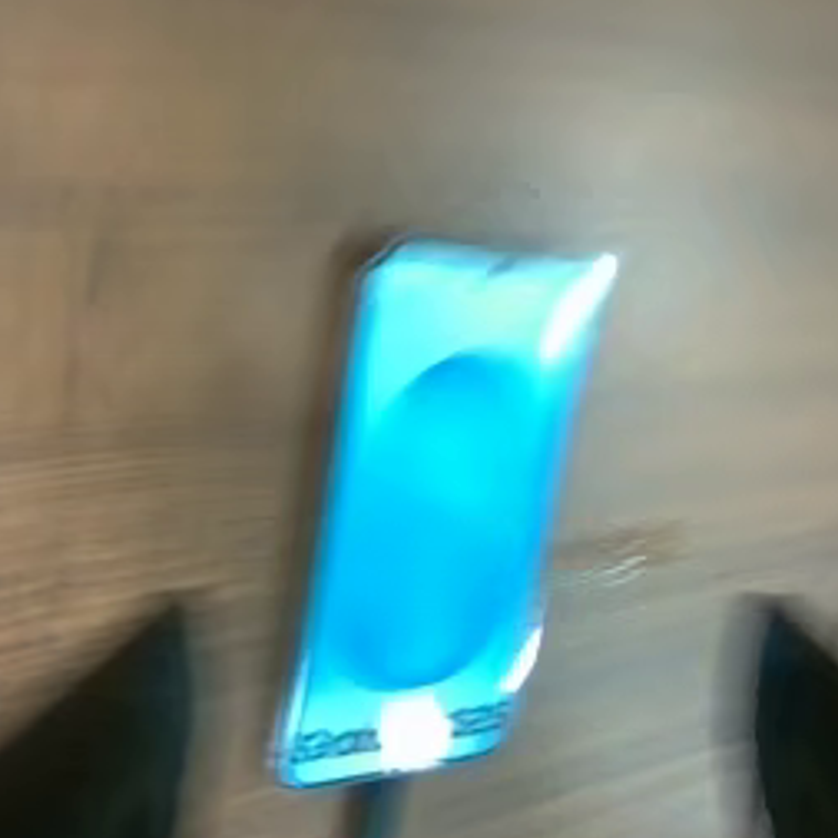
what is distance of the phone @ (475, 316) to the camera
272 millimeters from the camera.
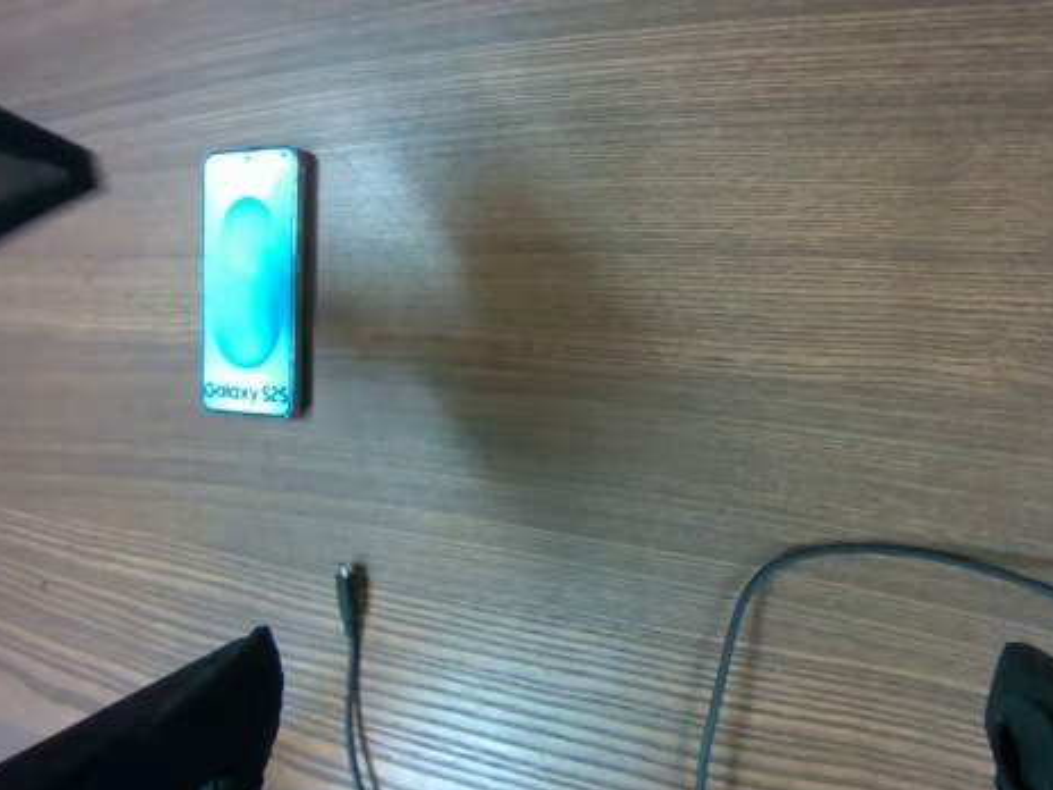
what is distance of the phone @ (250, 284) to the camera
403 millimeters from the camera.
